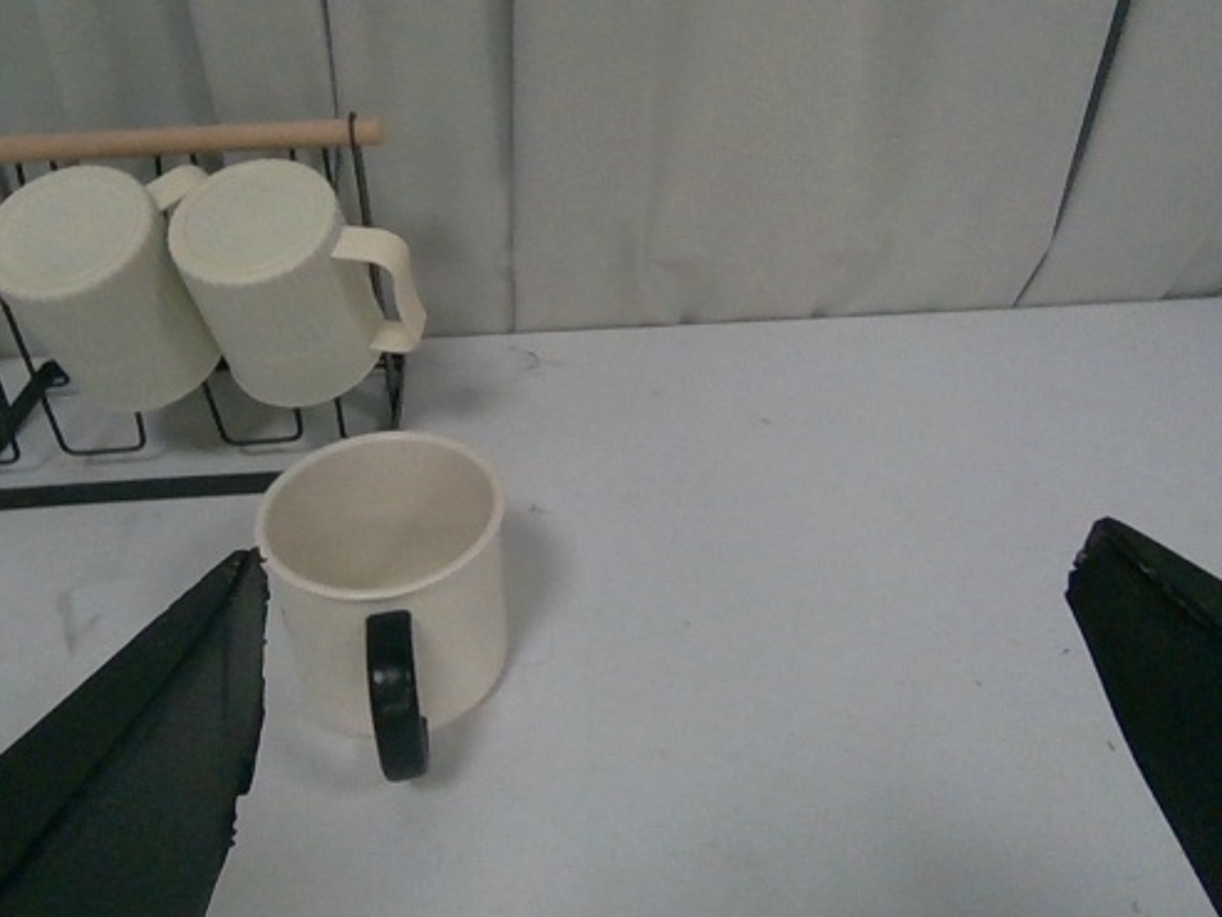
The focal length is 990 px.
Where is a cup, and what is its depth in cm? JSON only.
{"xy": [380, 526], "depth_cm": 44.1}
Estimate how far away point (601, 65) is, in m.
0.529
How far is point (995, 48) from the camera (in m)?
0.538
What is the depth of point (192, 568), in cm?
47.4
